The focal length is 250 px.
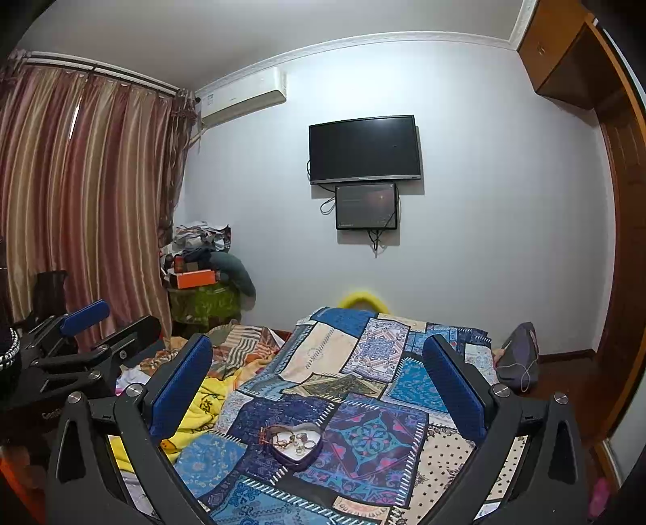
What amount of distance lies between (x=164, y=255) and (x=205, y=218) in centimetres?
51.9

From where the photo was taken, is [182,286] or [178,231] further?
[178,231]

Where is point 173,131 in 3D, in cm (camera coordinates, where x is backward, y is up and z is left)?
(-181.3, 128.3, 133.5)

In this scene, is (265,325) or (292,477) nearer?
(292,477)

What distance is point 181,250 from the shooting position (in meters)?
1.792

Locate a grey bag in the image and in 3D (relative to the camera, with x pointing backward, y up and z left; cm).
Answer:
[521, 351], at (-109.5, -53.1, -129.8)

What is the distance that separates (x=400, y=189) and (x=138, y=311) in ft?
6.813

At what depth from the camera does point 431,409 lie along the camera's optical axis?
1.641ft

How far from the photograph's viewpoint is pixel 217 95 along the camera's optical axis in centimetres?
171.7

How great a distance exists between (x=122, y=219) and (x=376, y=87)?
2133 mm

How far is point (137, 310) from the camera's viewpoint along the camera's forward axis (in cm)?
153.9

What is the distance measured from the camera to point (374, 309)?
163.7 centimetres

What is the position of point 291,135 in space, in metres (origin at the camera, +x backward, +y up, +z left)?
(-1.688, 0.987, 0.173)

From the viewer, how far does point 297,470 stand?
31.7cm

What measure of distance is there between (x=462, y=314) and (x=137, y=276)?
2369mm

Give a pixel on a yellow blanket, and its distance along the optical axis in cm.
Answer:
(202, 408), 54.8 cm

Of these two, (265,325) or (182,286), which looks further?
(265,325)

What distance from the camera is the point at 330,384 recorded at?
642mm

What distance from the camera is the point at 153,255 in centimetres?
169.6
